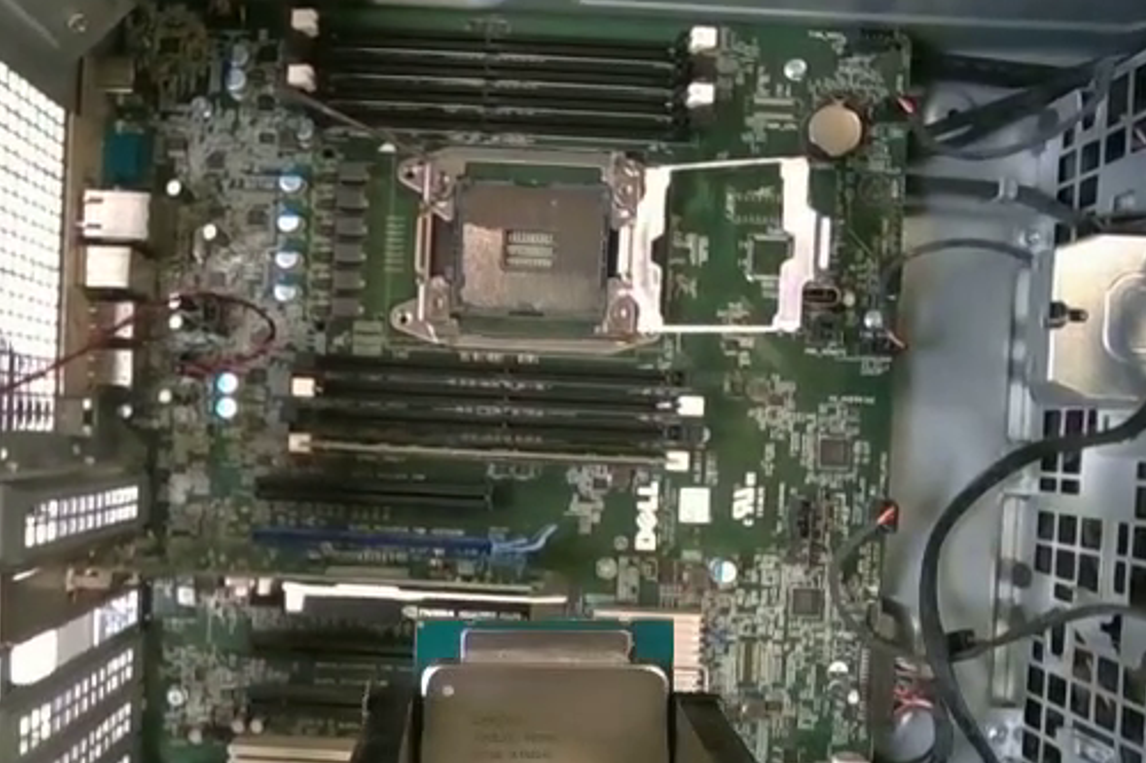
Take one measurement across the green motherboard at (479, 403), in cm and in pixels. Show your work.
Actual size ~ 28.4 cm
Edges: (151, 399), (889, 409)
Size in the image = sqrt((889 - 151)**2 + (409 - 399)**2) = 738 px
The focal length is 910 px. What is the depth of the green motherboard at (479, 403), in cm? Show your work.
Distance = focal length * actual size / size in the image = 910 * 28.4 / 738 = 35.0 cm
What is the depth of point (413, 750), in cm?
15.5
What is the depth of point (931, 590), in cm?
35.4
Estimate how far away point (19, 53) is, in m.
0.276
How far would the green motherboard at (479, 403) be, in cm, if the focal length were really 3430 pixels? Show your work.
Distance = focal length * actual size / size in the image = 3430 * 28.4 / 738 = 132.0 cm
